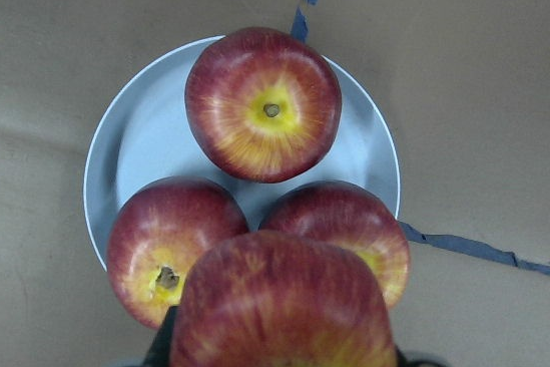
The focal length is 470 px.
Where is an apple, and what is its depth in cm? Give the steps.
Location: (263, 93)
Opposite edges: (225, 36), (301, 171)
Size in pixels = √((301 - 225)² + (171 - 36)²) = 155 px
Physical size ≈ 7.5 cm
Distance from the camera = focal length · physical size / size in pixels = 470 · 7.5 / 155 = 22.7 cm
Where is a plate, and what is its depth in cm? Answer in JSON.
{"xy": [143, 143], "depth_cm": 28.2}
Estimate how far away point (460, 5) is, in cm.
28.0
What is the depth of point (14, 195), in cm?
29.0
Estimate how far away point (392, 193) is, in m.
0.275
